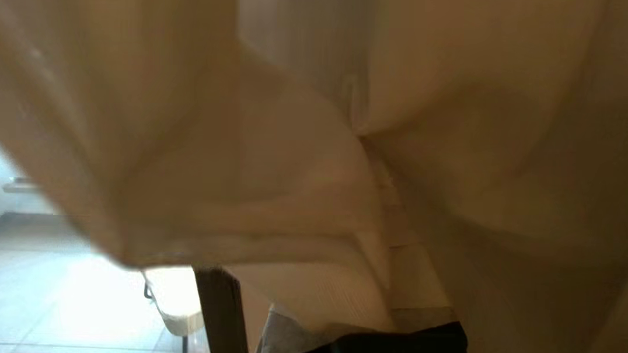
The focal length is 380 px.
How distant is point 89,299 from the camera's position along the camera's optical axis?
1824 millimetres

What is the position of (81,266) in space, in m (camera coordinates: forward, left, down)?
(2.020, 1.248, 0.484)

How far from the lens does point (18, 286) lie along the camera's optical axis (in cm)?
189.2

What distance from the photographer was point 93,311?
5.784 ft

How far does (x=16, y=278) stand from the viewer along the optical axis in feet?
6.387

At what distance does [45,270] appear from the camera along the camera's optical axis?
1.997 m

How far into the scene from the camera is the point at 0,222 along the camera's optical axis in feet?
7.570

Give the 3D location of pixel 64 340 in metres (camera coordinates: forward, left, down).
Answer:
(1.629, 1.078, 0.708)

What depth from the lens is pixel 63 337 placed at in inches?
64.83

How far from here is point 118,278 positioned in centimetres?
193.8

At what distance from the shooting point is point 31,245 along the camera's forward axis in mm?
2157
